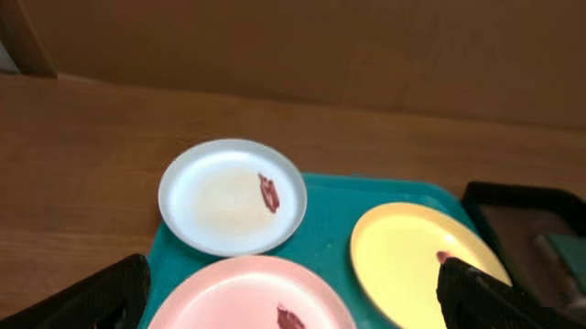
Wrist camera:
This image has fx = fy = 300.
From where this photo was taken, how far away is the yellow-green plate seen at <403, 256>? A rough figure will do.
=> 368 millimetres.
Find the distance between pixel <360, 38> and the camera. A rough figure will do.
=> 580 millimetres.
Along the viewing direction, how far away is the pale blue plate seen at <220, 197>? A rough figure will do.
=> 391 millimetres.
What's the distance to pixel <261, 235> from the camera position? A rough figure will do.
=> 362 millimetres.
Estimate the true distance between the pale blue plate seen at <220, 197> and the yellow-green plate seen at <403, 256>. A rough figure will do.
=> 245 millimetres.
